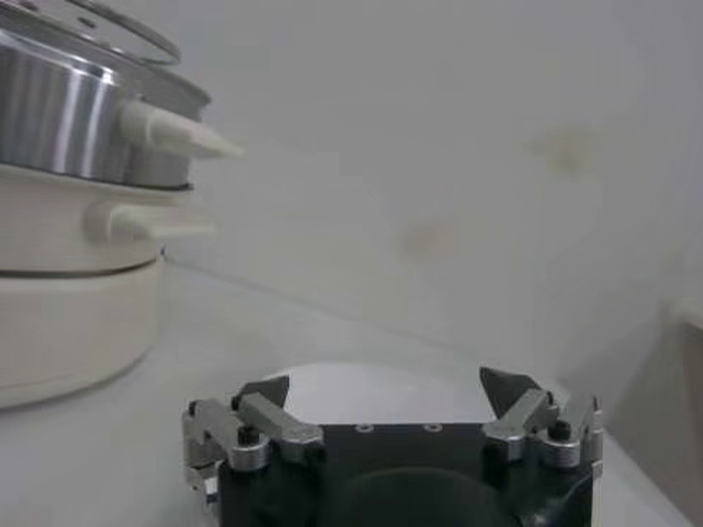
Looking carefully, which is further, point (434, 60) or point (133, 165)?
point (434, 60)

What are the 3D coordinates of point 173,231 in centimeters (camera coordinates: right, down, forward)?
(-11.1, -2.0, 29.8)

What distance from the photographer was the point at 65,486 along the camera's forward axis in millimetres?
248

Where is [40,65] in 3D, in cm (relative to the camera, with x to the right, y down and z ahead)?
(-15.2, -9.7, 23.6)

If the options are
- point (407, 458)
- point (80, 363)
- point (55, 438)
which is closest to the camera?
point (407, 458)

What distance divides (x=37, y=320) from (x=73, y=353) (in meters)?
0.036

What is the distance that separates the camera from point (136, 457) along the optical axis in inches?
11.11

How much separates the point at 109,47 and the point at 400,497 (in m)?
0.263

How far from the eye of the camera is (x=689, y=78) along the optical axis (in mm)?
613

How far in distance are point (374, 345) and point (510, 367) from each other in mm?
231

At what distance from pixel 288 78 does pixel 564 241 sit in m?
0.445

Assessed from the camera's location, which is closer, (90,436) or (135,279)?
(90,436)

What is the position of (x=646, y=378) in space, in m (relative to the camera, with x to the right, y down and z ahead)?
(0.439, 0.171, 0.680)

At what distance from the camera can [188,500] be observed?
0.260m

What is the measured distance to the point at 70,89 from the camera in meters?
0.247

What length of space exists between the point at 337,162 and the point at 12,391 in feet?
1.549

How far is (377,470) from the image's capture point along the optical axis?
0.141 meters

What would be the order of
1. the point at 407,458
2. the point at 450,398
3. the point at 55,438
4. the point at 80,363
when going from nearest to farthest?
the point at 407,458
the point at 55,438
the point at 80,363
the point at 450,398

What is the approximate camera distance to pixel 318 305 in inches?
27.04

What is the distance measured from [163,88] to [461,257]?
47.1 centimetres

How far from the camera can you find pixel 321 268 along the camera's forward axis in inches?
26.77

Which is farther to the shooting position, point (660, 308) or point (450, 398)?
point (660, 308)

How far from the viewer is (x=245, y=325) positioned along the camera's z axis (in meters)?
0.538
